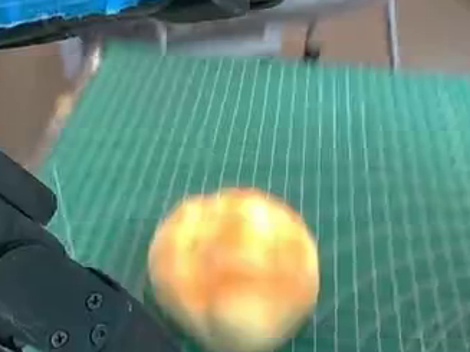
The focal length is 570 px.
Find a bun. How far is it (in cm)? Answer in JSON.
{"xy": [235, 272], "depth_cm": 23.4}
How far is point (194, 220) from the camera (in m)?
0.266
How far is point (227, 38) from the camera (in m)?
1.072
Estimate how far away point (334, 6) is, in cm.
106.0
